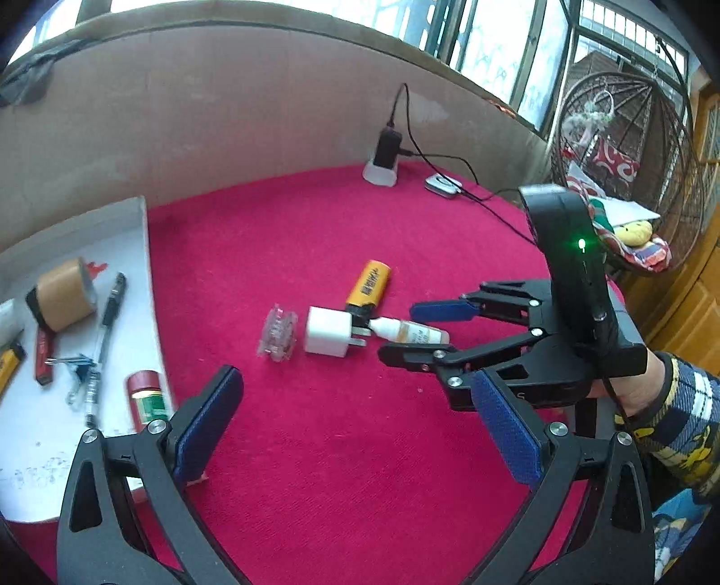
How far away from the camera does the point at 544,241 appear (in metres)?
0.103

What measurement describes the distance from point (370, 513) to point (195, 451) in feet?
0.358

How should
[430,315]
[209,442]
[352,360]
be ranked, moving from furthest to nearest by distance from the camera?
1. [430,315]
2. [352,360]
3. [209,442]

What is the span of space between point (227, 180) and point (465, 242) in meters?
0.360

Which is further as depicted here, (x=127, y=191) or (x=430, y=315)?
(x=127, y=191)

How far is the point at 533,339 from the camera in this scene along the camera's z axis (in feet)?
0.438

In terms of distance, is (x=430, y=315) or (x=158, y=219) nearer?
(x=430, y=315)

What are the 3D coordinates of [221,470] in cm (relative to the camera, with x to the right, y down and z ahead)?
(-7.6, 10.0, 12.0)

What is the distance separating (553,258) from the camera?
102 millimetres

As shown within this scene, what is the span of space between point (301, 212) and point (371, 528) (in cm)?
33.3

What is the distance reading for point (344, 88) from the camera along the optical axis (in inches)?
15.01

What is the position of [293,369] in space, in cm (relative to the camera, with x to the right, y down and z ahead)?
(-4.2, 5.1, 18.1)

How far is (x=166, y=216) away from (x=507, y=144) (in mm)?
1348

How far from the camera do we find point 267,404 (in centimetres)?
15.9

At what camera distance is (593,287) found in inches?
3.71

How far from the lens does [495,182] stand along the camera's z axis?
1186mm

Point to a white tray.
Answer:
(40, 432)

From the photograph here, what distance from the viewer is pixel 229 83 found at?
0.260 meters
